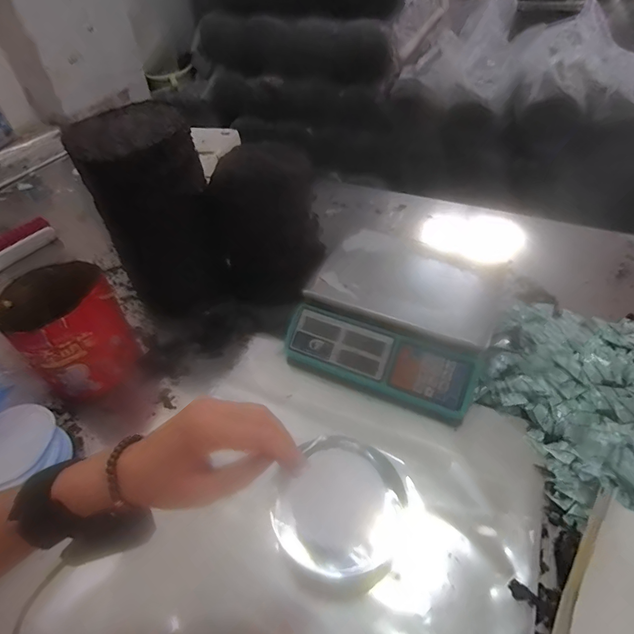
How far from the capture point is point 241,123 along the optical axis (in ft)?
5.606

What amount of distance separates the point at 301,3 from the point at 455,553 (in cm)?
162.9

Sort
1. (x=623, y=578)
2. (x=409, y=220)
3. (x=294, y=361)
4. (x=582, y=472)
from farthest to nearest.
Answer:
(x=409, y=220)
(x=294, y=361)
(x=582, y=472)
(x=623, y=578)

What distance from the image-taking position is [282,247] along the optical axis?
820 mm

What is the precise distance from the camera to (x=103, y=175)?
655mm

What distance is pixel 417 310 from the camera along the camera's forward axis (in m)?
0.688

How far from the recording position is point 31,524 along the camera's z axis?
11.09 inches

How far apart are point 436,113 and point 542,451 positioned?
48.62 inches

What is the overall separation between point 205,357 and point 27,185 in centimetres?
95.5

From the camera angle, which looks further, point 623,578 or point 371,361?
point 371,361

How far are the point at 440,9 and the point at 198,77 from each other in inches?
41.60

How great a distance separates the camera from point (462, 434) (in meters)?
0.611

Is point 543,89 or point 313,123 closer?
point 543,89

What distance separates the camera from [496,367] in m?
0.681

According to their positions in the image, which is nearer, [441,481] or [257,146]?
[441,481]

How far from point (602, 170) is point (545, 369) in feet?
3.235

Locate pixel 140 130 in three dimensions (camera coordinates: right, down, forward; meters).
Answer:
(-0.296, -0.313, 0.669)

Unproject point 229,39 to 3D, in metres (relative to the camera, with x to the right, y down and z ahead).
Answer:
(-0.331, -1.048, 1.494)

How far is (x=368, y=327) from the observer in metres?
0.695

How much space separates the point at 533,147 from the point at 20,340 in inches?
60.55

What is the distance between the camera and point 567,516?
552 millimetres

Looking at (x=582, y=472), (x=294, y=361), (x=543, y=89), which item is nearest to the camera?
(x=582, y=472)

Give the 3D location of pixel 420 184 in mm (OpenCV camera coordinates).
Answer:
(419, -538, 1618)
